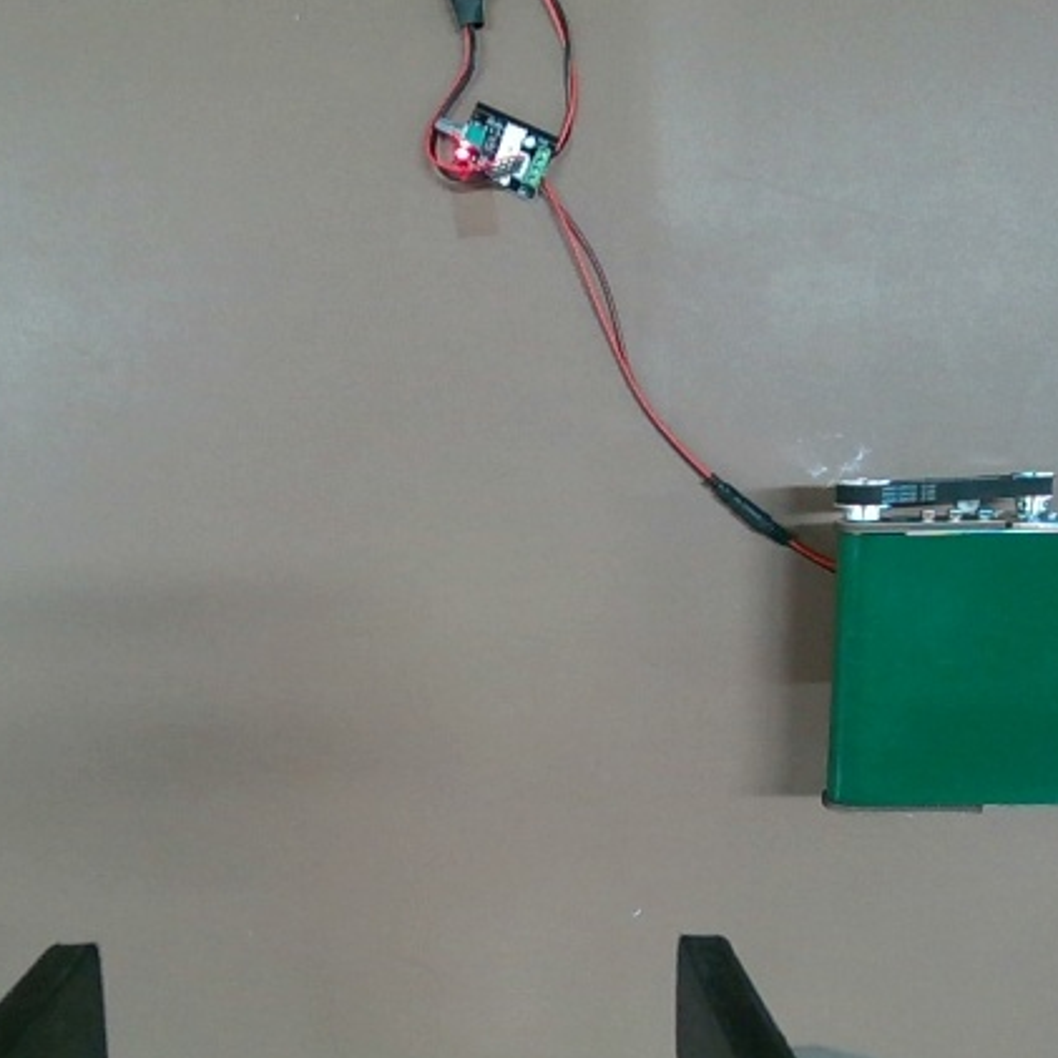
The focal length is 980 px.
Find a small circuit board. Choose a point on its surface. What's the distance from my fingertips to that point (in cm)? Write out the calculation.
Where the fingertips would meet: pixel (396, 962), depth ≈ 16.4 cm
Small circuit board: pixel (503, 149), depth ≈ 52.7 cm
Forward = object depth - fingertip depth = 52.7 - 16.4 = 36.3 cm
Right of the fingertips ≈ 3.5 cm
Down from the fingertips ≈ -30.4 cm
Distance = √(forward² + right² + down²) = √(36.3² + 3.5² + (-30.4)²) = 47.5 cm
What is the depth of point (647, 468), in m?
0.566
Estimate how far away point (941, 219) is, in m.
0.531
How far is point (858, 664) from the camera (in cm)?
51.3
